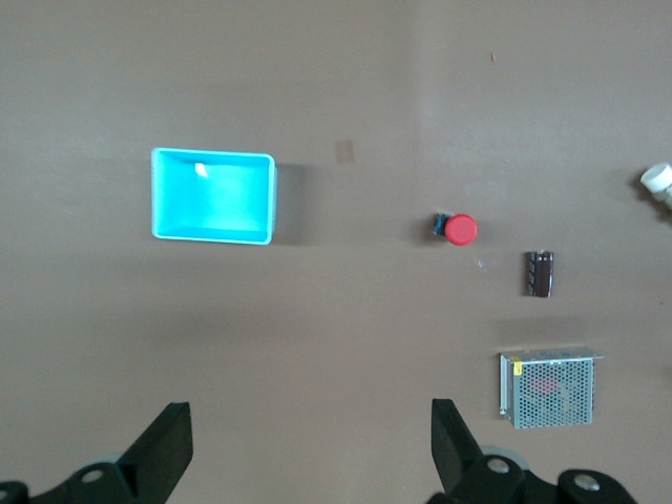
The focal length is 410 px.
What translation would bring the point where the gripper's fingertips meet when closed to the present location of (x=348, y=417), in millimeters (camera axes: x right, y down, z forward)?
(23, 176, 436)

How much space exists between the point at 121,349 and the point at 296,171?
0.361m

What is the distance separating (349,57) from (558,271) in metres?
0.409

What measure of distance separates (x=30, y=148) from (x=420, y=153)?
0.526 metres

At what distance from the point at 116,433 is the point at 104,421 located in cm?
2.4

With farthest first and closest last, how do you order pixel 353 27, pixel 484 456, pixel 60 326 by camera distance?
pixel 60 326 > pixel 353 27 > pixel 484 456

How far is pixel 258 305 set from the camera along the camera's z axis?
0.577m

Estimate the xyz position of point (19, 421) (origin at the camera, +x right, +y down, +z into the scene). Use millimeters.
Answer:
(-477, 246, 602)

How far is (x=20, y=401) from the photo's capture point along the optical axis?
597 mm

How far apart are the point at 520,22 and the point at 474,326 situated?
40.9 cm

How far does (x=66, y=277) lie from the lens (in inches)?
22.48

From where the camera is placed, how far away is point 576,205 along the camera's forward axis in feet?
1.823

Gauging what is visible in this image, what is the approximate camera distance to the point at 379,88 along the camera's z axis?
0.534 meters

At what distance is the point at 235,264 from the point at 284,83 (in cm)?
25.1

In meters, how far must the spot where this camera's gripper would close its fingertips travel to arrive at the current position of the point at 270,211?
0.354

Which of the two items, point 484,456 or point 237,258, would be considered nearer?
point 484,456

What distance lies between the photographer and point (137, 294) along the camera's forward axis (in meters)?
0.574

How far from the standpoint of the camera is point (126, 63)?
0.530 metres

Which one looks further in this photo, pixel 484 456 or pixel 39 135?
pixel 39 135

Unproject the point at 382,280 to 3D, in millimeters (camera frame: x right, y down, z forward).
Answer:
(61, 34, 572)

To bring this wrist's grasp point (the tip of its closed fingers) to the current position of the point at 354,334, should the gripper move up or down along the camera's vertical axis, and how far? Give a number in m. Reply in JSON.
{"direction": "down", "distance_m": 0.049}

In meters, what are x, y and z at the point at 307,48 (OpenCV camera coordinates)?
(-0.042, -0.271, 0.527)

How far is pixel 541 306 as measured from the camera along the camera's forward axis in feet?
1.890

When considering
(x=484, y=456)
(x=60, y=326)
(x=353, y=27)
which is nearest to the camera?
(x=484, y=456)

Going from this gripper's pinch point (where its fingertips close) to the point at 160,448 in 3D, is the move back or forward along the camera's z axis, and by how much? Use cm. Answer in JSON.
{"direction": "back", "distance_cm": 4.1}

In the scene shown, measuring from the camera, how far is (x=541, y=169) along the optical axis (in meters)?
0.549

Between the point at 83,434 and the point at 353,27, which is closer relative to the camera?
the point at 353,27
